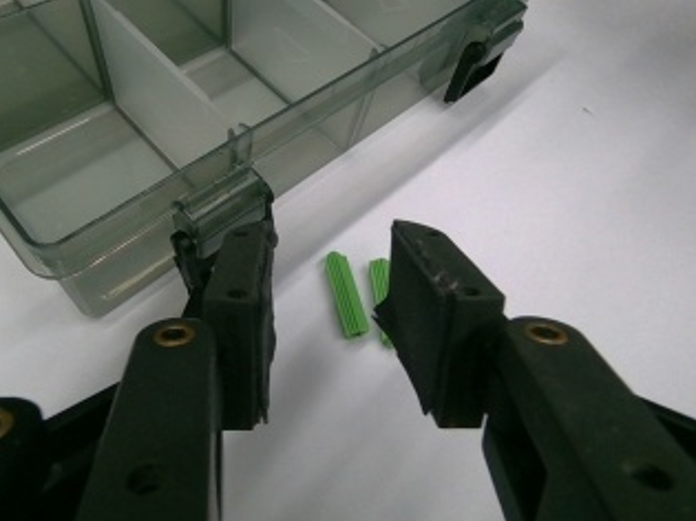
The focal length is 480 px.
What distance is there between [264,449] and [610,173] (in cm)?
16.0

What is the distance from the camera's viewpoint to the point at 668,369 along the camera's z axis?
153mm

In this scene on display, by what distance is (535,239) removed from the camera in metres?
0.166

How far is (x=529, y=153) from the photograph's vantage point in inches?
7.28

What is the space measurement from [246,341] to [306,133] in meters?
0.070

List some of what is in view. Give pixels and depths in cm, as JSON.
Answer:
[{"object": "green plugs", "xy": [345, 292], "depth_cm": 13.6}]

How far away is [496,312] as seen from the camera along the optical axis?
7.5cm

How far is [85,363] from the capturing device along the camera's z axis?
114mm

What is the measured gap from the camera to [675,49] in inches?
9.46

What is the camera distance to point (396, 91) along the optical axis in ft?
0.508

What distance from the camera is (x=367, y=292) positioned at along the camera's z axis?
0.142 meters

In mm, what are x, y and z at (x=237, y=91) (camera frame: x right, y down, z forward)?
(-39, -60, 167)

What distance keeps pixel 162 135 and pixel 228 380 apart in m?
0.096

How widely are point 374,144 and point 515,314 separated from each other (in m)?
0.073

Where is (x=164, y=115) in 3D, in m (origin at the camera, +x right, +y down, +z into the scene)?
(-0.052, -0.041, 0.130)

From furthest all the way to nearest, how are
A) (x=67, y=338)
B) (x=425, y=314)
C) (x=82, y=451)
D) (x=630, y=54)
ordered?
(x=630, y=54), (x=67, y=338), (x=425, y=314), (x=82, y=451)

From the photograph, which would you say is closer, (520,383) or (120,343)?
(520,383)

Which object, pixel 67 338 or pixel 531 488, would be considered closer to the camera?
pixel 531 488
